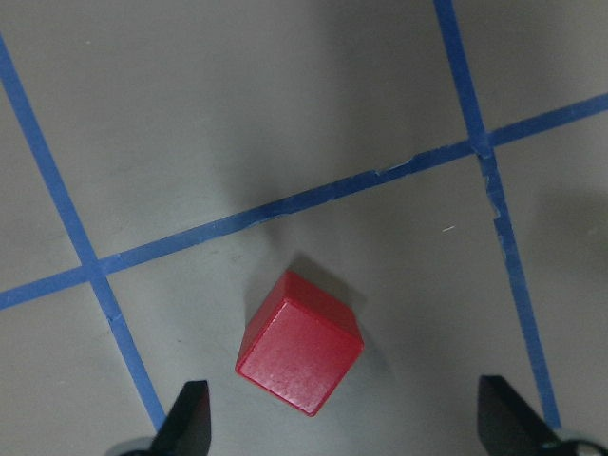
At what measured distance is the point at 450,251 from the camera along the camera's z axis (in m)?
0.26

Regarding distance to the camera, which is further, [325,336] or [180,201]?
[180,201]

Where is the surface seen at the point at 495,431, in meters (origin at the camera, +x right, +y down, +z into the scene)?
(0.057, 0.061, 0.132)

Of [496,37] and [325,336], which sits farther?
[496,37]

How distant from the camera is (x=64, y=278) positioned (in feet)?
0.85

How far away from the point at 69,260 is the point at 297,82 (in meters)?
0.17

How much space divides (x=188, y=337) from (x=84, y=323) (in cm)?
6.3

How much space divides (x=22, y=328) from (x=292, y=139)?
7.77 inches

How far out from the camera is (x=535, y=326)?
0.899 feet

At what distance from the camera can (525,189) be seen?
0.26m

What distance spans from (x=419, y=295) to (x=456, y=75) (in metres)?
0.13

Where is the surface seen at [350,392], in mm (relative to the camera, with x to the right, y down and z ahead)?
(27, 103, 279)

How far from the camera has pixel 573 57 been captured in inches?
9.67

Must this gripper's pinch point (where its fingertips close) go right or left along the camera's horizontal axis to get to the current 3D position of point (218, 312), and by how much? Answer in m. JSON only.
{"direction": "left", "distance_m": 0.066}

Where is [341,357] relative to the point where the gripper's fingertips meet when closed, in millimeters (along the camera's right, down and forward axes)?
(5, 7, 61)

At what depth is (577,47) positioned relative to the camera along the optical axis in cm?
24.5

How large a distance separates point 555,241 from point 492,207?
0.148ft

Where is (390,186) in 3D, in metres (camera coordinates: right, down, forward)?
(0.049, -0.025, 0.255)

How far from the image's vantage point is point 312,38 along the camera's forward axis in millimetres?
240

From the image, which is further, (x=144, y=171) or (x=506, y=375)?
(x=506, y=375)

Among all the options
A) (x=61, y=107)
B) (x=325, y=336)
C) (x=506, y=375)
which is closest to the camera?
(x=325, y=336)

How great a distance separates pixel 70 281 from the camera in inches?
10.22

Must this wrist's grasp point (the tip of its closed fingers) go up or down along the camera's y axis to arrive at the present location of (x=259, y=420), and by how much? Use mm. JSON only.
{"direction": "down", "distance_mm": 64}

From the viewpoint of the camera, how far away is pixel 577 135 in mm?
253

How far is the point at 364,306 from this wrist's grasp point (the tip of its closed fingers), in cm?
11.1

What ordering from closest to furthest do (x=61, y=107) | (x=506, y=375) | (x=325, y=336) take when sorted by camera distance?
(x=325, y=336)
(x=61, y=107)
(x=506, y=375)

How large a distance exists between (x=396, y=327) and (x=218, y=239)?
0.396 feet
